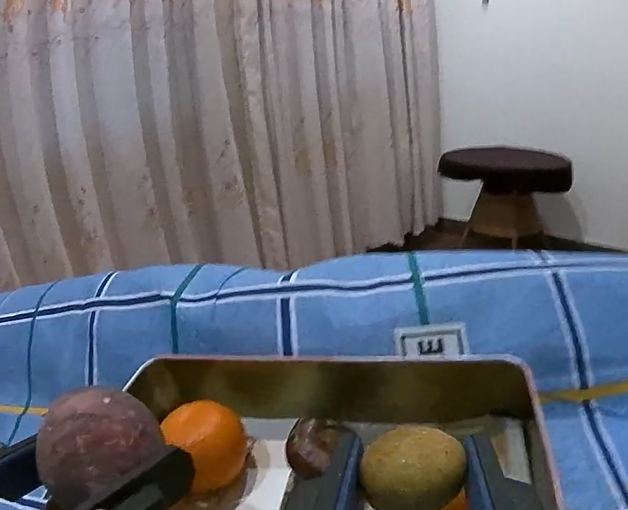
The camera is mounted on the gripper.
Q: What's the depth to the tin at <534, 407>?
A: The tin at <534, 407> sits about 0.144 m away.
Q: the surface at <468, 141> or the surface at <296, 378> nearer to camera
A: The surface at <296, 378>.
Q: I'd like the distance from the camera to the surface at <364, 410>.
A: 0.207 m, roughly.
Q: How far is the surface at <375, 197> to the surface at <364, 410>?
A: 1.873 m
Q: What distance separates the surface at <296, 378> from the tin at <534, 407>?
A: Best guess: 0.114 m.
